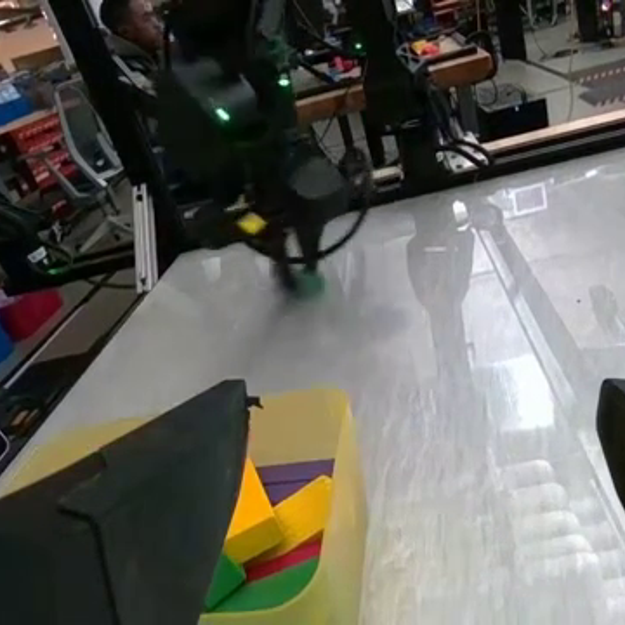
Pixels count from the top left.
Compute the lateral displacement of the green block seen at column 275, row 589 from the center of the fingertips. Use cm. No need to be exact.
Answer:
5 cm left
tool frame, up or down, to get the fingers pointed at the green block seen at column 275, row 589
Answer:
Down
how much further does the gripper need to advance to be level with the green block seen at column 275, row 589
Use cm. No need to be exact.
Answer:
About 8 cm
